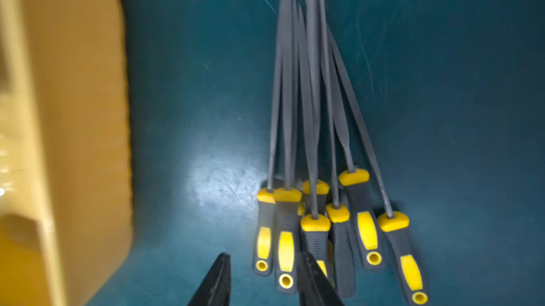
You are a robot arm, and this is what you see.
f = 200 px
What's the sideways correction so the jaws line up with the box near [66, 131] (mm)? Answer: 92 millimetres to the left
Going 12 millimetres along the direction the fingers point: short of the box near [66, 131] still? Reply YES or NO. Answer: YES
